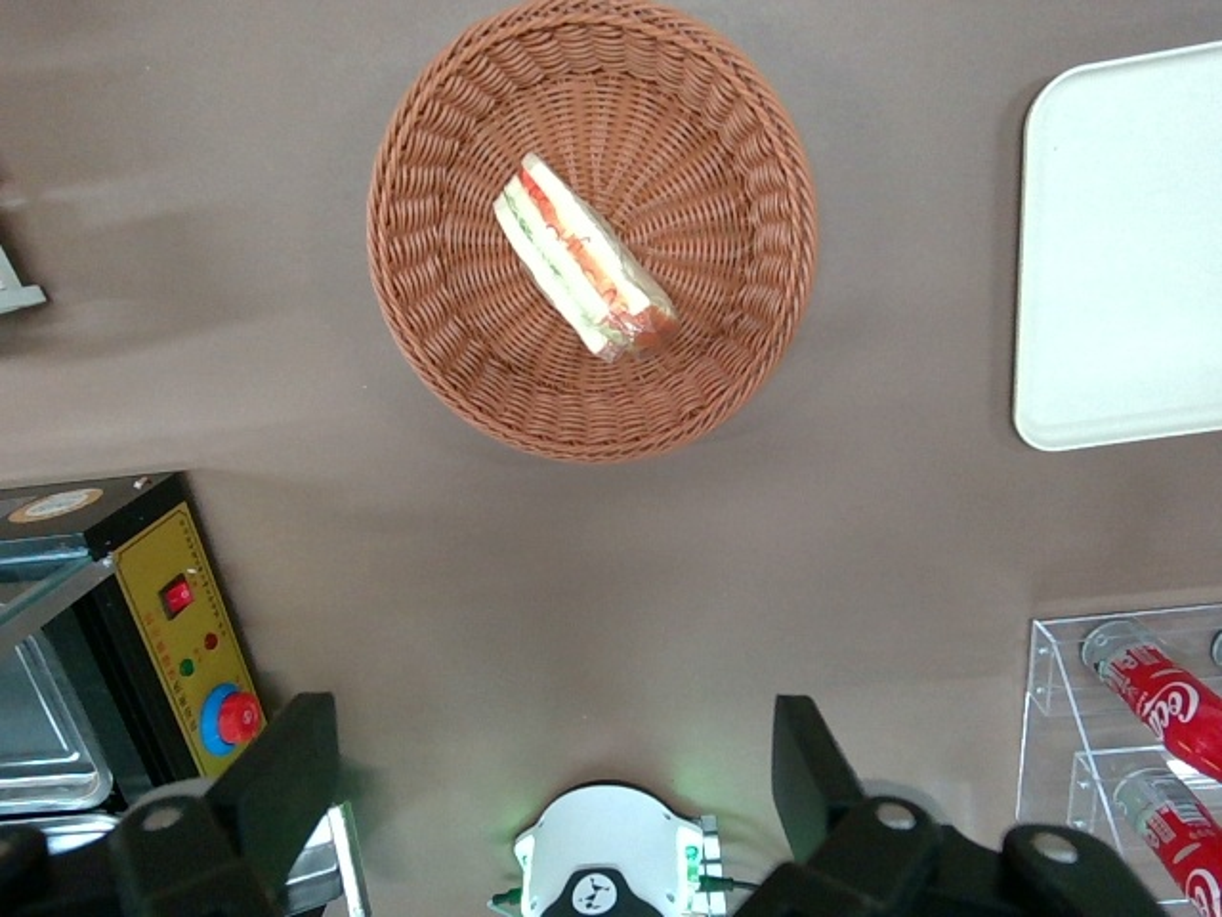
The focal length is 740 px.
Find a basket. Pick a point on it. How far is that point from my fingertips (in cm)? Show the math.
Where the fingertips would meet: at (561, 705), depth ≈ 16.3 cm
Basket: at (594, 409), depth ≈ 55.3 cm
Forward = object depth - fingertip depth = 55.3 - 16.3 = 39.0 cm
Right of the fingertips ≈ -0.4 cm
Down from the fingertips ≈ -9.6 cm
Distance = √(forward² + right² + down²) = √(39.0² + (-0.4)² + (-9.6)²) = 40.2 cm
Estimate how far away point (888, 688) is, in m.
0.663
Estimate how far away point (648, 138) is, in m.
0.491
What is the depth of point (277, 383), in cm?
58.0
